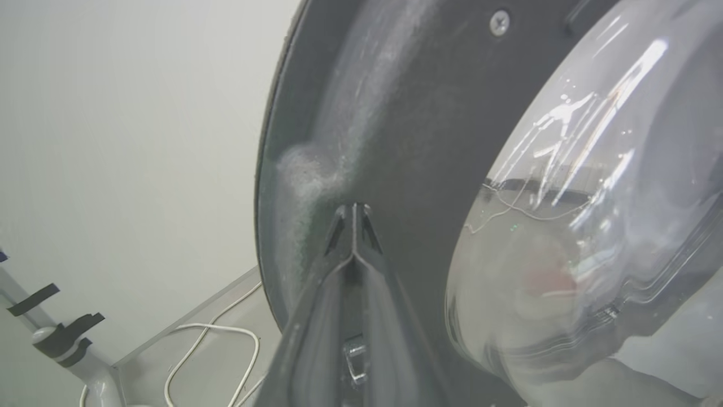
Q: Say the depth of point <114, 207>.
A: Looks like 495 millimetres.
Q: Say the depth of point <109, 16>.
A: Approximately 428 millimetres.
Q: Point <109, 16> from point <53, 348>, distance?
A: About 567 millimetres, straight-line.
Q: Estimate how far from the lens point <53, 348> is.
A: Maybe 446 millimetres.
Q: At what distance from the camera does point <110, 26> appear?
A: The depth is 428 millimetres.
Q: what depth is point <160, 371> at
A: Maybe 623 millimetres.
